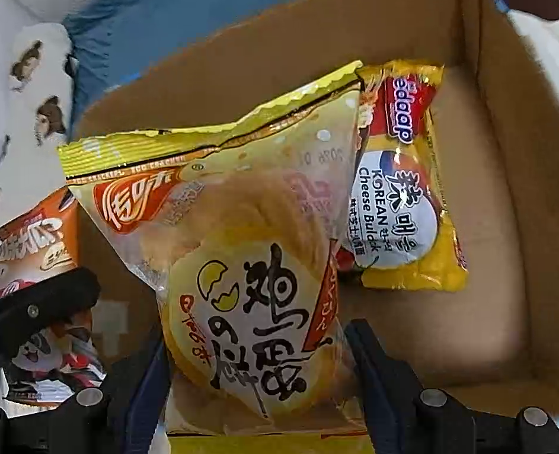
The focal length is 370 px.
Between pixel (34, 176) and pixel (463, 71), which is nearer the lens?
Answer: pixel (463, 71)
what is distance of pixel (281, 154) to the camera
Use m. Just the number.
Answer: 0.089
Pixel (281, 154) is how far from pixel (108, 97)? Use m. Just the number.
Answer: 0.319
How far away from the viewer does pixel (108, 97) sit? Use m. Just the number.
Answer: 0.328
Pixel (463, 71) is how far from pixel (454, 54)? Use m. Just the number.
Answer: 0.018
